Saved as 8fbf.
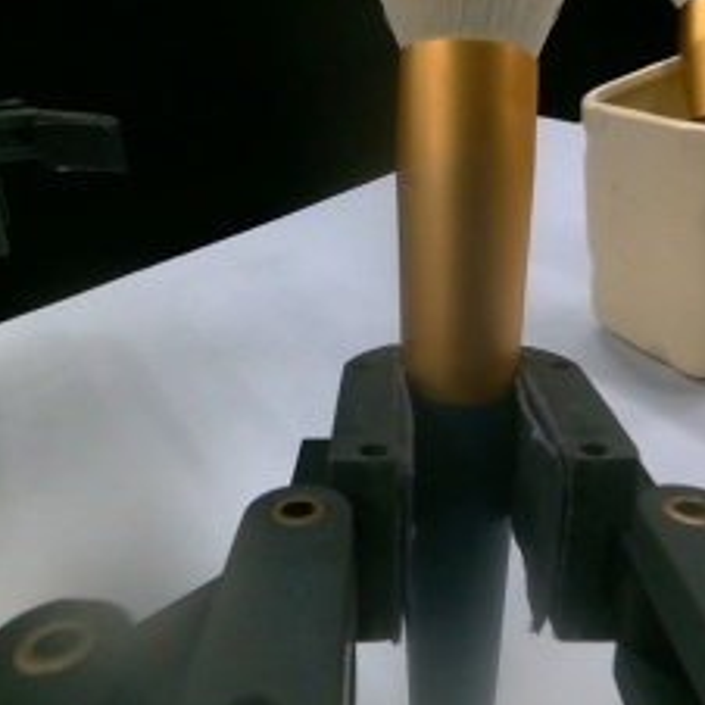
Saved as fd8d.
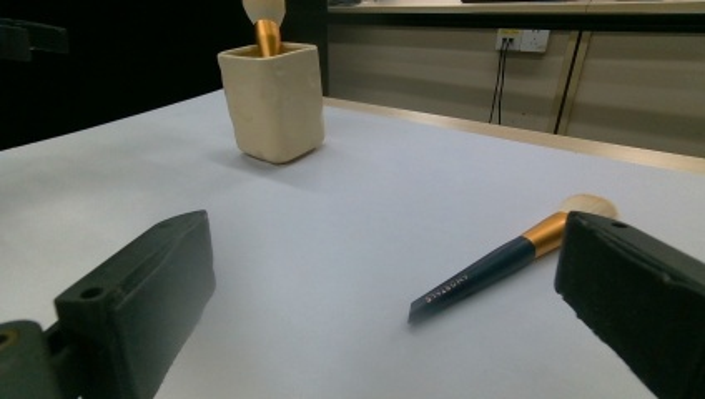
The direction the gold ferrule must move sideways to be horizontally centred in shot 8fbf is left.
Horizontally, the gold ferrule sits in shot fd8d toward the right.
